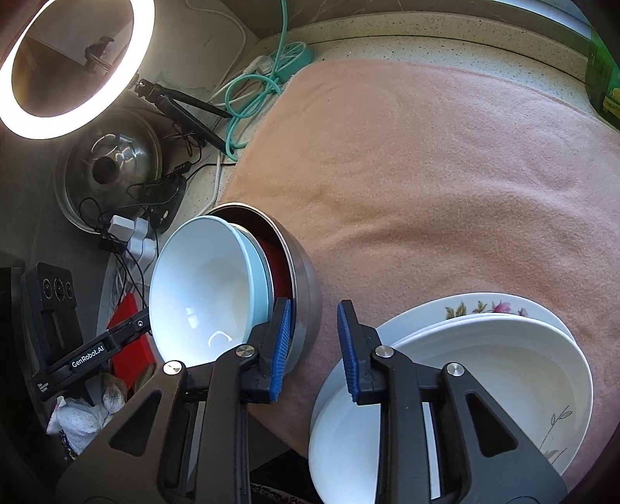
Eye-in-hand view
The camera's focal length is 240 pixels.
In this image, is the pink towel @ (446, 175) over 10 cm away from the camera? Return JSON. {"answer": true}
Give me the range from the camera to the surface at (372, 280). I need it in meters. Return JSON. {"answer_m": 0.171}
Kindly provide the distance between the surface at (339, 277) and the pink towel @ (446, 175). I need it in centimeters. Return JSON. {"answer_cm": 11.7}
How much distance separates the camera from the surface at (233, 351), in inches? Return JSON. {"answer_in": 3.0}
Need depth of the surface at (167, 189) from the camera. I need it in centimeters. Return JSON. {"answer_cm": 44.0}
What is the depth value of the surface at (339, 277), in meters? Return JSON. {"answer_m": 0.186}
